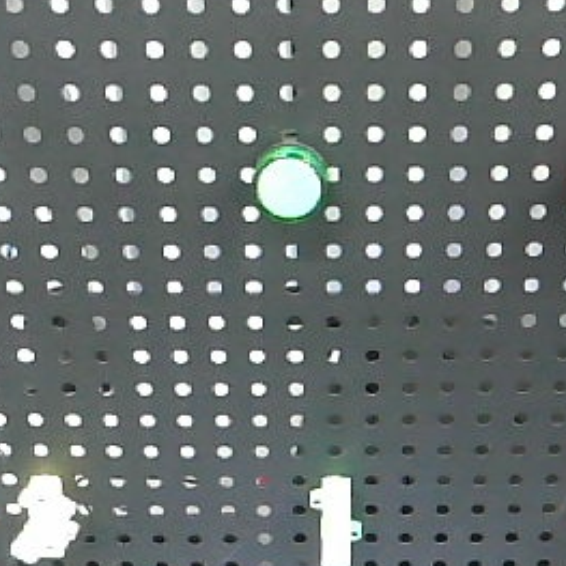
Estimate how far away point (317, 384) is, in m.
0.441
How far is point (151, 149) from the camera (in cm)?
39.4
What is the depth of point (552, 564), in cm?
48.4
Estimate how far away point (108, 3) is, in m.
0.371
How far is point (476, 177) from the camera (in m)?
0.400
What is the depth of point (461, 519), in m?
0.473
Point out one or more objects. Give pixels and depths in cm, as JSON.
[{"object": "green round push button", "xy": [291, 184], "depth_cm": 38.9}]
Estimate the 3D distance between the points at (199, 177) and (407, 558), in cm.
19.9
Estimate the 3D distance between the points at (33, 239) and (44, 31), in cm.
8.1
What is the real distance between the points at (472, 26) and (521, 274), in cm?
9.9
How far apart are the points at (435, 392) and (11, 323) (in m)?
0.175
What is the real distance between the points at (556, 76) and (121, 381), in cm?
21.2
